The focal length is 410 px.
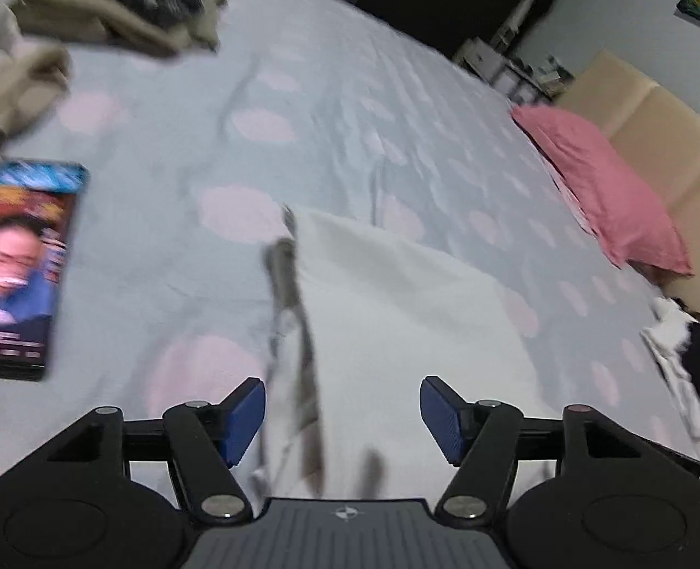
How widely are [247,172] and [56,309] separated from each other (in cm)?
21.3

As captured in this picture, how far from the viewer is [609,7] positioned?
1555 mm

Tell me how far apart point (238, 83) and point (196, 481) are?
0.50 metres

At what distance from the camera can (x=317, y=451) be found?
214 millimetres

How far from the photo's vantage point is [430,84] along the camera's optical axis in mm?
989

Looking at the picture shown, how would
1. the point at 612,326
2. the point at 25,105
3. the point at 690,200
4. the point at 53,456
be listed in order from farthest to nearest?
the point at 690,200, the point at 612,326, the point at 25,105, the point at 53,456

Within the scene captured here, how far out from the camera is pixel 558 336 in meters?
0.47

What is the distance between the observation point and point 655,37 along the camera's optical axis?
1.26m

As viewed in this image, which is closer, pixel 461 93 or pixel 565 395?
pixel 565 395

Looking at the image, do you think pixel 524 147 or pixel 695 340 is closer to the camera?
pixel 695 340

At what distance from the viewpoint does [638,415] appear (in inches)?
18.51

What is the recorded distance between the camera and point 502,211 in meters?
0.63

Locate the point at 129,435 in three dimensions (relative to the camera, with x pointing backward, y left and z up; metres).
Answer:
(-0.082, 0.052, -0.036)

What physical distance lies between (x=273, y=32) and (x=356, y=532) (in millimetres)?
821

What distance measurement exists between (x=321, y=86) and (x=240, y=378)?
0.51 meters

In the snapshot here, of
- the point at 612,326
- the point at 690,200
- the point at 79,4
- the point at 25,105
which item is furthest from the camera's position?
the point at 690,200

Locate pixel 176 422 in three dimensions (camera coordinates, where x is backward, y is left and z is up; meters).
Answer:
(-0.088, 0.041, -0.033)

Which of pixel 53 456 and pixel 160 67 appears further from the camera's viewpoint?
pixel 160 67

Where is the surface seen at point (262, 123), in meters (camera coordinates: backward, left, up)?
(-0.423, 0.097, 0.178)

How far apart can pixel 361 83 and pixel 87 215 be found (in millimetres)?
600

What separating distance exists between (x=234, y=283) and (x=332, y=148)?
0.25 meters

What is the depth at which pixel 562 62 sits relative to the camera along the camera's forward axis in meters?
1.87

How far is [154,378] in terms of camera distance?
20.5 cm
